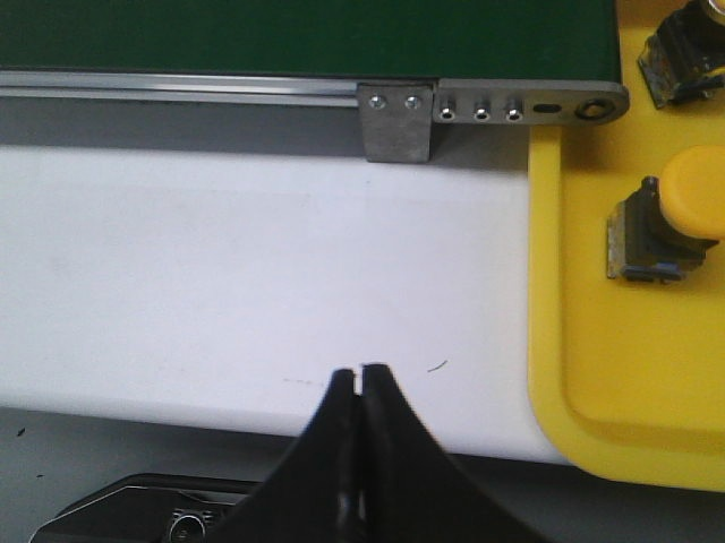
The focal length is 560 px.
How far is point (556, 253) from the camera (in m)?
0.25
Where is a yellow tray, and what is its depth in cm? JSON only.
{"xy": [628, 355], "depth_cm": 26.1}
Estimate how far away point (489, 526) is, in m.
0.06
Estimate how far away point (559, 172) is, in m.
0.26
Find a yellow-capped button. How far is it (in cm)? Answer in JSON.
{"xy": [693, 178], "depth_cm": 20.7}
